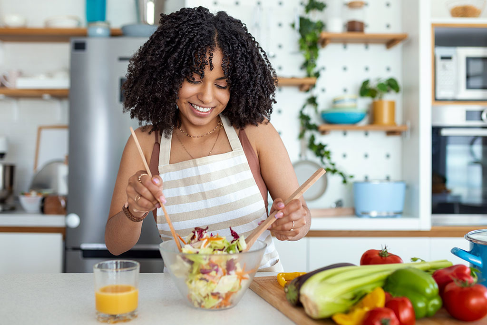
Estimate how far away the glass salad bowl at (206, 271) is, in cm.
83.7
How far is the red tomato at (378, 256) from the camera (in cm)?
97.5
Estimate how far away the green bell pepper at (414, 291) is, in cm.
79.2
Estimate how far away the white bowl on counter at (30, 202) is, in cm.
254.1
